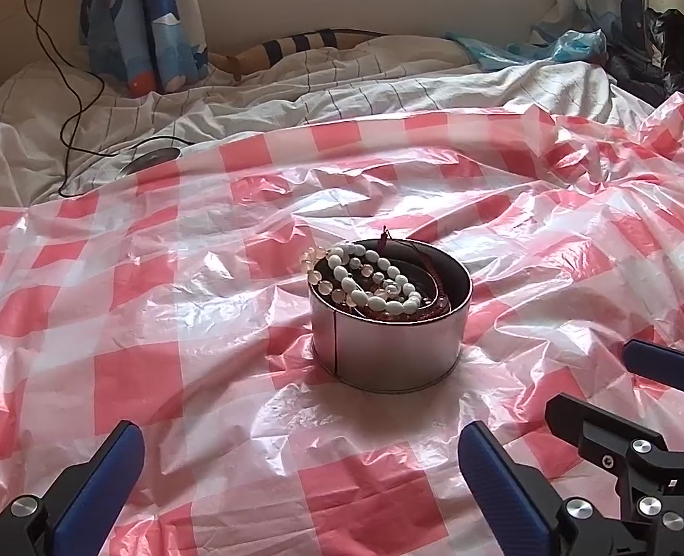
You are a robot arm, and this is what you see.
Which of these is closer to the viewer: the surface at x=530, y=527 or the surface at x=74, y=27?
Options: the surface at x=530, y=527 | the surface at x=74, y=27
the surface at x=530, y=527
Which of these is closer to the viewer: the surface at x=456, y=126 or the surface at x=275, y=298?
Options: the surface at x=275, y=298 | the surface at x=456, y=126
the surface at x=275, y=298
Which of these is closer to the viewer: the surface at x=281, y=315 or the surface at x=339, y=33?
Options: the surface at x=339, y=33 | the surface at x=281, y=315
the surface at x=281, y=315
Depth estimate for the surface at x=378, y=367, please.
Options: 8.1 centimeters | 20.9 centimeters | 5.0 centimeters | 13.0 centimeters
20.9 centimeters
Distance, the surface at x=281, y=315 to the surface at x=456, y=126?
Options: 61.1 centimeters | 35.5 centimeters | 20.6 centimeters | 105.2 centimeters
35.5 centimeters
